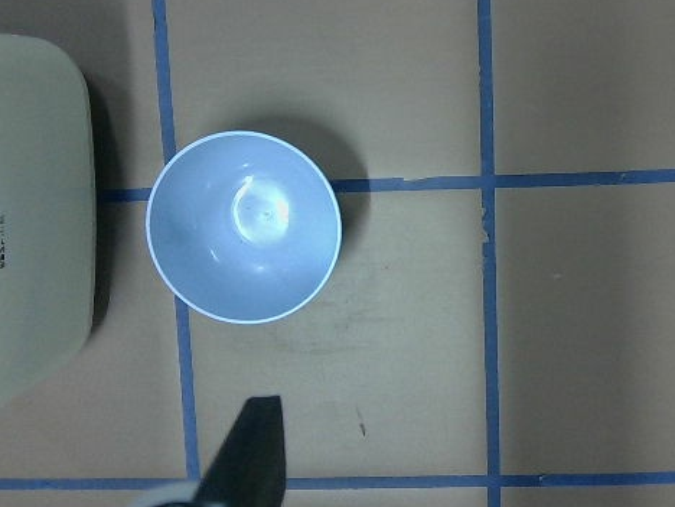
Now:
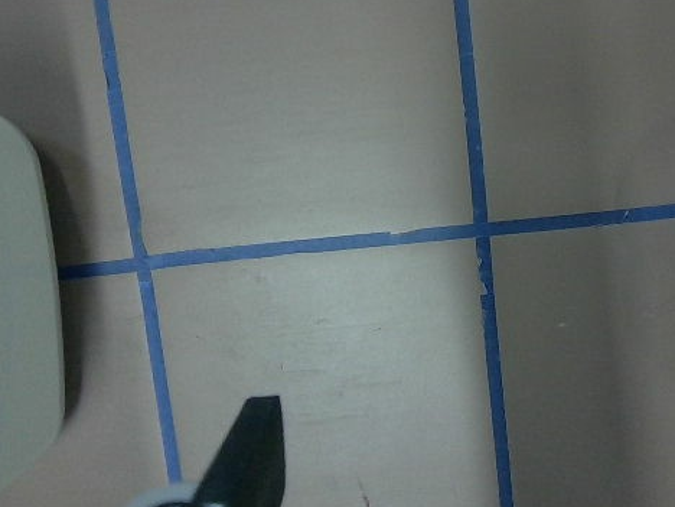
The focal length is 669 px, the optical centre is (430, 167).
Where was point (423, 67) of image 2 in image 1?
[443, 27]
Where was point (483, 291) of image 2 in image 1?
[485, 239]
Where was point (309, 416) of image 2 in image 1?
[316, 345]
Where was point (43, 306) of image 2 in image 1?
[82, 223]
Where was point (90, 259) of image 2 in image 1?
[126, 185]
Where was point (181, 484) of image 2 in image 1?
[193, 401]
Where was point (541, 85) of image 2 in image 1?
[551, 51]
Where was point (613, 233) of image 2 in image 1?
[609, 193]
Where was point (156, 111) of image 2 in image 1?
[197, 53]
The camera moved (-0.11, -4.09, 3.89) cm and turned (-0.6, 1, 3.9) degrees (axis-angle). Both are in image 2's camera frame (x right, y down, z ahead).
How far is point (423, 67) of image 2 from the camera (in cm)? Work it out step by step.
In image 1: (443, 27)
Lens distortion: small
Corrected for the turn = (443, 27) rotated by (0.6, -1, -3.9) degrees = (422, 20)
Disparity in y = 20 - 67 = -47 px
Pixels from centre = 20 - 167 = -147 px
Depth = (focal length * move down - pixels from centre * move ahead) / disparity = (669 * (-4.09) - (-147) * 3.89) / (-47) = (-2736.21 - (-571.83)) / (-47) = -2164.38 / (-47) = 46.1 cm
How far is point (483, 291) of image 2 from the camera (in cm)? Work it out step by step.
In image 1: (485, 239)
Lens distortion: small
Corrected for the turn = (485, 239) rotated by (0.6, -1, -3.9) degrees = (478, 228)
Disparity in y = 228 - 291 = -63 px
Pixels from centre = 228 - 167 = 61 px
Depth = (focal length * move down - pixels from centre * move ahead) / disparity = (669 * (-4.09) - 61 * 3.89) / (-63) = (-2736.21 - 237.29) / (-63) = -2973.5 / (-63) = 47.2 cm
